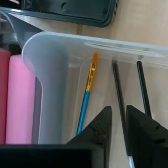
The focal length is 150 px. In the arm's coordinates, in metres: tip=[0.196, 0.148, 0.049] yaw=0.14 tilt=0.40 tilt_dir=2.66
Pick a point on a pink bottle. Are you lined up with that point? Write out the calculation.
Pink bottle: pixel (21, 102)
Spot straight below the gripper: (131, 96)
Error right in the image ≈ -0.099 m
Error up in the image ≈ -0.002 m
Image right, in the arm's axes = (cos(yaw), sin(yaw)) = (cos(0.14), sin(0.14)) = (0.990, 0.140)
Image up, in the arm's axes = (-sin(yaw), cos(yaw)) = (-0.140, 0.990)
Move = error right × image right + error up × image up = -0.099 × (0.990, 0.140) + (-0.002) × (-0.140, 0.990) = (-0.098, -0.016) m
Target = tip + move = (0.196, 0.148) + (-0.098, -0.016) = (0.098, 0.132) m
Distance to move = √((-0.098)² + (-0.016)²) = 0.099 m
Lined up (within 0.02 m)? 0.099 ≥ 0.02, so no
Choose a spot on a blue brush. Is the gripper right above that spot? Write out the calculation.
Blue brush: pixel (87, 100)
Spot straight below the gripper: (131, 96)
Error right in the image ≈ -0.052 m
Error up in the image ≈ -0.007 m
Image right, in the arm's axes = (cos(yaw), sin(yaw)) = (cos(0.14), sin(0.14)) = (0.990, 0.140)
Image up, in the arm's axes = (-sin(yaw), cos(yaw)) = (-0.140, 0.990)
Move = error right × image right + error up × image up = -0.052 × (0.990, 0.140) + (-0.007) × (-0.140, 0.990) = (-0.050, -0.014) m
Target = tip + move = (0.196, 0.148) + (-0.050, -0.014) = (0.146, 0.134) m
Distance to move = √((-0.050)² + (-0.014)²) = 0.052 m
Lined up (within 0.02 m)? 0.052 ≥ 0.02, so no
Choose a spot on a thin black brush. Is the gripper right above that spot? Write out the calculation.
Thin black brush: pixel (117, 85)
Spot straight below the gripper: (131, 96)
Error right in the image ≈ -0.016 m
Error up in the image ≈ 0.011 m
Image right, in the arm's axes = (cos(yaw), sin(yaw)) = (cos(0.14), sin(0.14)) = (0.990, 0.140)
Image up, in the arm's axes = (-sin(yaw), cos(yaw)) = (-0.140, 0.990)
Move = error right × image right + error up × image up = -0.016 × (0.990, 0.140) + 0.011 × (-0.140, 0.990) = (-0.017, 0.009) m
Target = tip + move = (0.196, 0.148) + (-0.017, 0.009) = (0.179, 0.157) m
Distance to move = √((-0.017)² + 0.009²) = 0.019 m
Lined up (within 0.02 m)? 0.019 < 0.02, so yes
